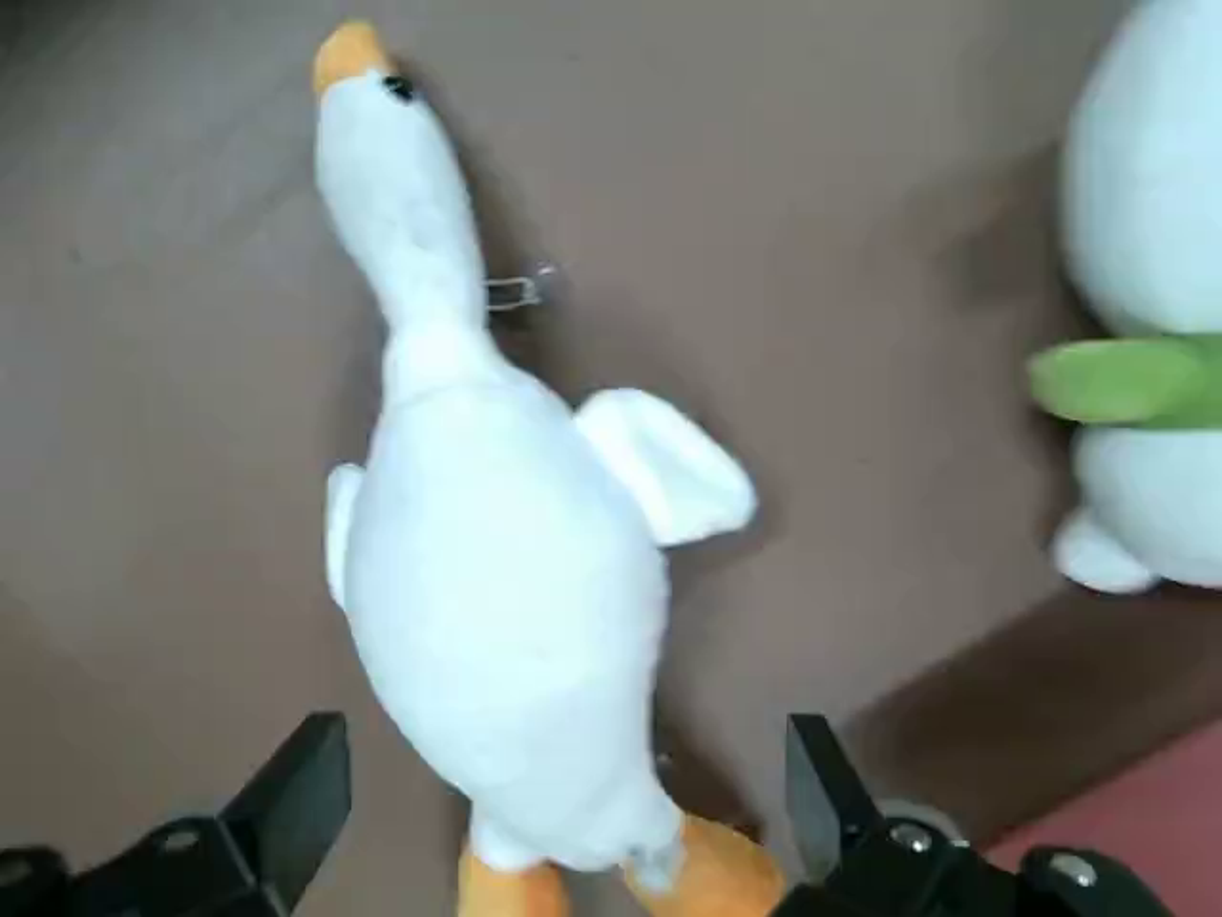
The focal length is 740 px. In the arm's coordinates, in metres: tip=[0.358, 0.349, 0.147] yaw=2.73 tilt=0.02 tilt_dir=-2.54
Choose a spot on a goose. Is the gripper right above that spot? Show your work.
Goose: pixel (499, 614)
Going straight down, the gripper lands at: (583, 622)
Gap right in the picture ≈ -0.025 m
Gap up in the picture ≈ 0.004 m
Picture right, in the arm's axes = (cos(yaw), sin(yaw)) = (cos(2.73), sin(2.73)) = (-0.916, 0.400)
Picture up, in the arm's axes = (-sin(yaw), cos(yaw)) = (-0.400, -0.916)
Move = gap right × picture right + gap up × picture up = -0.025 × (-0.916, 0.400) + 0.004 × (-0.400, -0.916) = (0.021, -0.014) m
New position = tip + move = (0.358, 0.349) + (0.021, -0.014) = (0.379, 0.335) m
Distance to move = √(0.021² + (-0.014)²) = 0.025 m
Lined up (within 0.02 m)? 0.025 ≥ 0.02, so no
